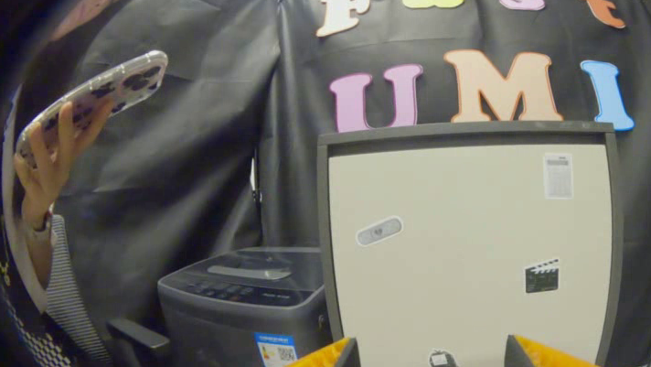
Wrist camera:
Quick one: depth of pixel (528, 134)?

Roughly 0.274 meters

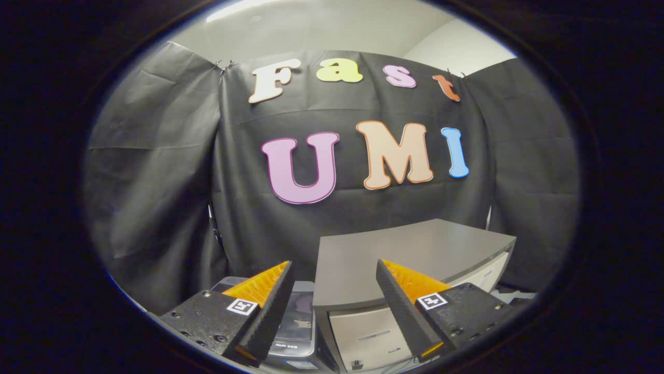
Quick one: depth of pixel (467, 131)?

Roughly 0.661 meters

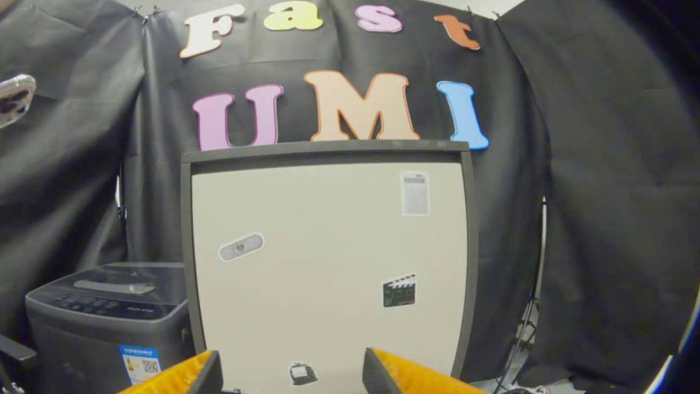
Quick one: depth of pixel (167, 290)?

Roughly 0.405 meters

